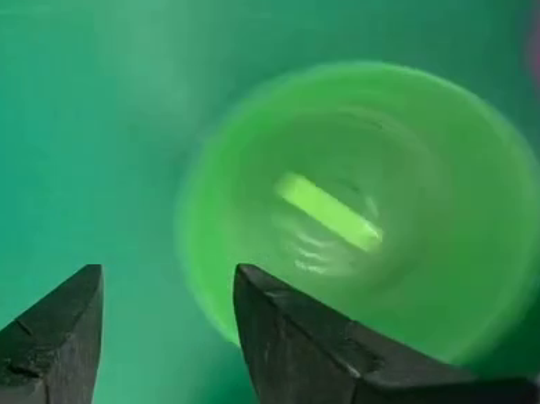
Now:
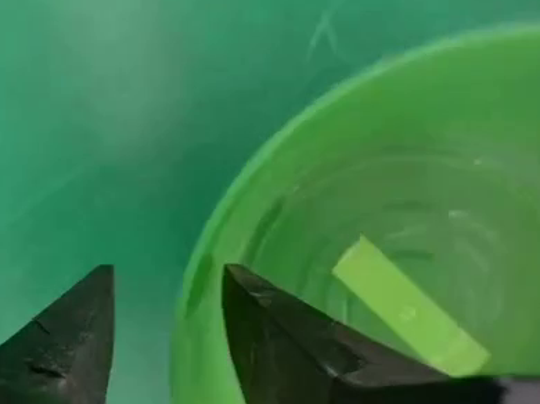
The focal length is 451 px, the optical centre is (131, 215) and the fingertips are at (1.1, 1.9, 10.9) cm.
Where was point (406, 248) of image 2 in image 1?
[329, 177]
